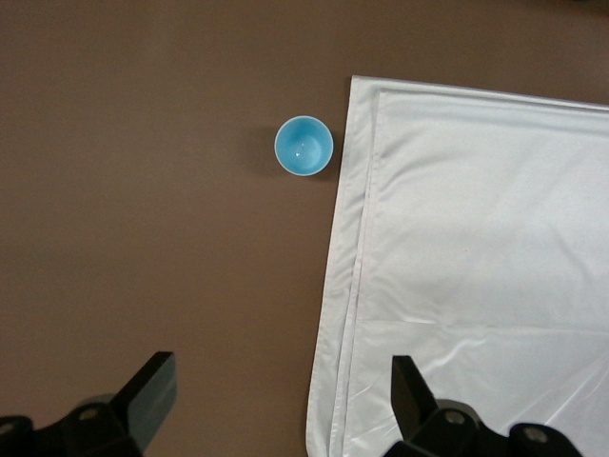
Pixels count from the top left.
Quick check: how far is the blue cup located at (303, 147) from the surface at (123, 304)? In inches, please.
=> They're about 14.9 inches apart.
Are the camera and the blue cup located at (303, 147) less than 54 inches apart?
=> yes
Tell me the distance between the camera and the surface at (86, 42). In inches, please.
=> Approximately 21.4 inches.
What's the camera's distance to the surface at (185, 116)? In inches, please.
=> Looks like 21.9 inches.
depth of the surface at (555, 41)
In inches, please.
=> Its depth is about 21.4 inches.
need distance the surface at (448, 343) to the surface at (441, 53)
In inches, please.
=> approx 17.6 inches
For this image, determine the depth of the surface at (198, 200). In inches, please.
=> Around 22.4 inches.
